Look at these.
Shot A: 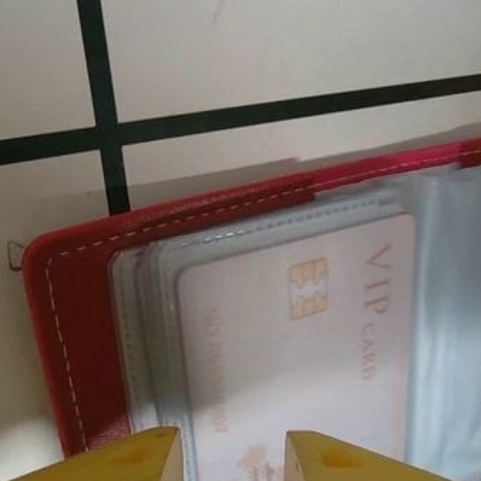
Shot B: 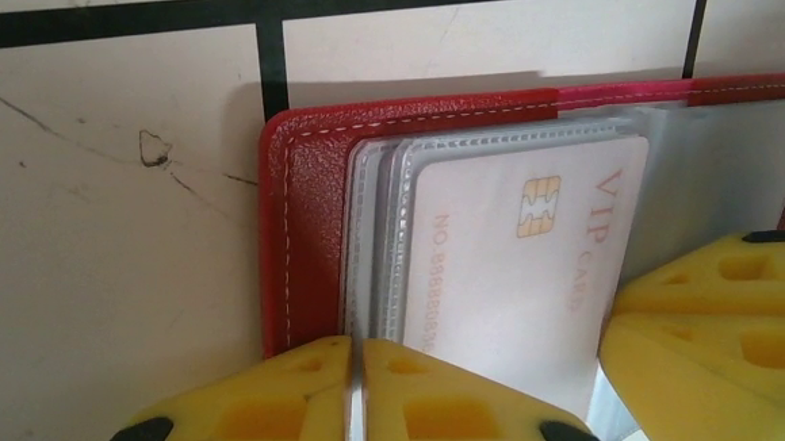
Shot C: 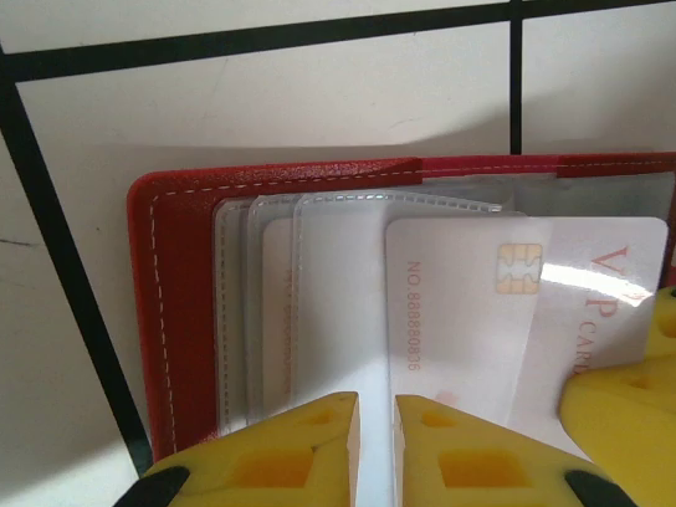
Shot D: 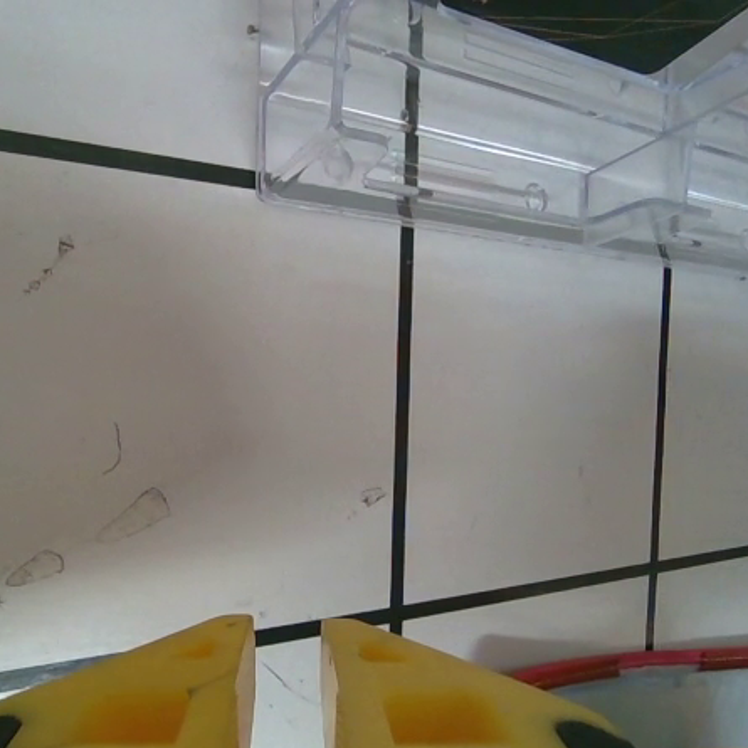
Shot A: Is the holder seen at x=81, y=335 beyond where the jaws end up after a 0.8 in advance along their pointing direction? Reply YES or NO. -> NO
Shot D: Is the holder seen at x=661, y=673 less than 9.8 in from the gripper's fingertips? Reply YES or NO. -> YES
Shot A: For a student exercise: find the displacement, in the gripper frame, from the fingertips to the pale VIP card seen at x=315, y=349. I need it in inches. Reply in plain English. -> Along the gripper's own axes, the pale VIP card seen at x=315, y=349 is offset from the fingertips by 0.6 in right, 0.3 in up and 0.7 in forward.
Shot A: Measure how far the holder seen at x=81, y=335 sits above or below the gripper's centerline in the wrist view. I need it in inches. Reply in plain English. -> To line the gripper up with the holder seen at x=81, y=335 in its own frame, it must move 0.7 in up.
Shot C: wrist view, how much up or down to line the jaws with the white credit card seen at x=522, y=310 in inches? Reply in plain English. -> According to the wrist camera, the white credit card seen at x=522, y=310 sits relative to the claw's center line at 0.5 in up.
